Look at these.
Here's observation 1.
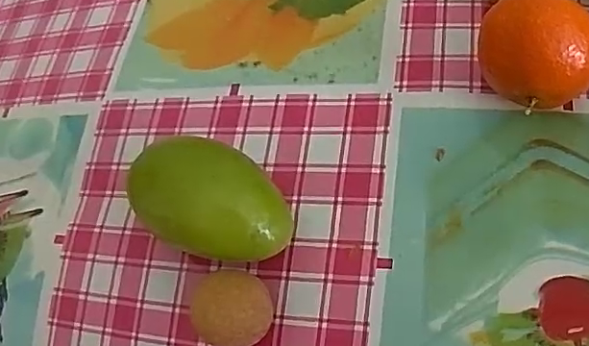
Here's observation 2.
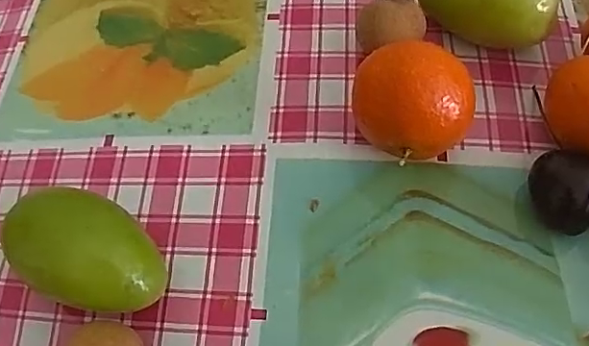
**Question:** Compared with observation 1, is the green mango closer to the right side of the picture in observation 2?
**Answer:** no

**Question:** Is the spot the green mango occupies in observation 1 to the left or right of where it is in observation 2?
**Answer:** right

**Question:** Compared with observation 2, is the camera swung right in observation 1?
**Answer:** no

